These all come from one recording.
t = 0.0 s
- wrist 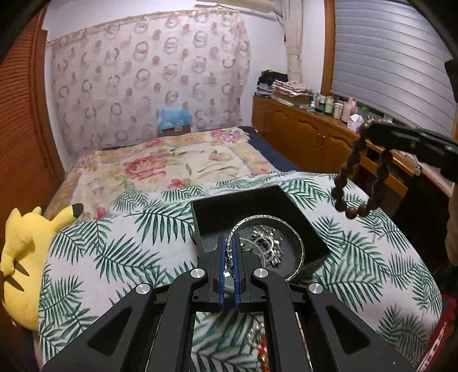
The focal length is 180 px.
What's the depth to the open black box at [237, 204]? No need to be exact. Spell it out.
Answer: Twenty-four centimetres
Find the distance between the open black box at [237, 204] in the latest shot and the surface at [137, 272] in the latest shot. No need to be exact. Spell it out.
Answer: Sixteen centimetres
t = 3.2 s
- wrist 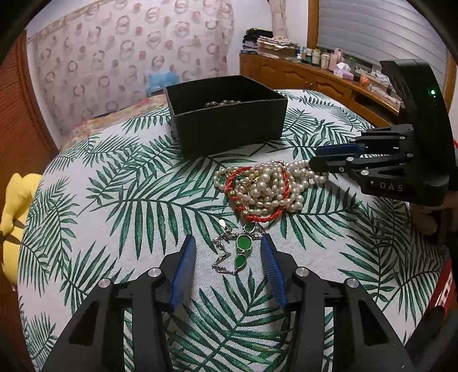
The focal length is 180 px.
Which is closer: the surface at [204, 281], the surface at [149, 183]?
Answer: The surface at [204, 281]
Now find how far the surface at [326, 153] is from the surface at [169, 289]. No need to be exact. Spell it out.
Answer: Twenty centimetres
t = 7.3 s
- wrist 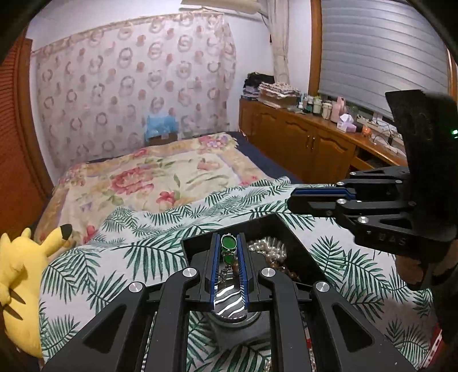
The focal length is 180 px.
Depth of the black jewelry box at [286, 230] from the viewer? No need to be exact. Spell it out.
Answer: Twenty-one centimetres
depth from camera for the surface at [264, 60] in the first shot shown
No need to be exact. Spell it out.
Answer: One hundred sixty-seven centimetres
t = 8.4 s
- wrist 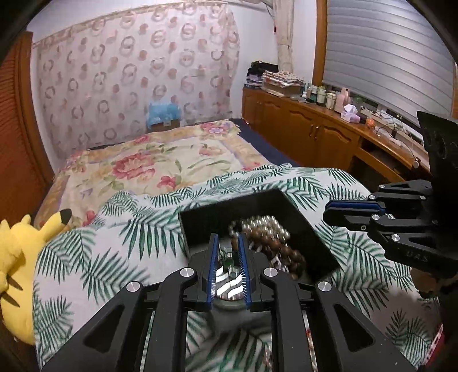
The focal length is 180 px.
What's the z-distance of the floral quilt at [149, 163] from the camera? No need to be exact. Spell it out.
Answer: Ninety centimetres
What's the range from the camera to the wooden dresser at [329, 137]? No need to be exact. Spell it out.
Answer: One hundred eleven centimetres
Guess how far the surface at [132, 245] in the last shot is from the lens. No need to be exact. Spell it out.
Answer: Twenty-one centimetres
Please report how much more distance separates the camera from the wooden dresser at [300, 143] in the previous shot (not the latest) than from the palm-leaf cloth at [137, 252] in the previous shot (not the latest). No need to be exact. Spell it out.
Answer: One hundred fourteen centimetres
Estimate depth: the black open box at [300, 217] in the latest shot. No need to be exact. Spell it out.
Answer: Nineteen centimetres
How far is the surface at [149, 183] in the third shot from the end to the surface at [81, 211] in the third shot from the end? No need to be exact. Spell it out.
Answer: Nine centimetres
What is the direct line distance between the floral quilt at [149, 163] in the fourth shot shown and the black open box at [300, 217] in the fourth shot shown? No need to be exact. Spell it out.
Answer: Ninety-one centimetres
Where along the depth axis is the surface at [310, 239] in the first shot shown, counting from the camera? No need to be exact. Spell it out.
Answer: Nineteen centimetres
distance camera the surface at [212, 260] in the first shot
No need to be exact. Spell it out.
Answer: Nine centimetres
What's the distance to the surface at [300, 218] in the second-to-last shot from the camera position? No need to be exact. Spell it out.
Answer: Thirty centimetres
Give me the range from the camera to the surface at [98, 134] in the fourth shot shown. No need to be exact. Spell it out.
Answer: One hundred forty-four centimetres
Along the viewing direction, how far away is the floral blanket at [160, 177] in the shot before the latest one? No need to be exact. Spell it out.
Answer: Ninety-two centimetres
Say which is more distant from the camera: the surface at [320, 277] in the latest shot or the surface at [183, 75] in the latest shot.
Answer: The surface at [183, 75] in the latest shot
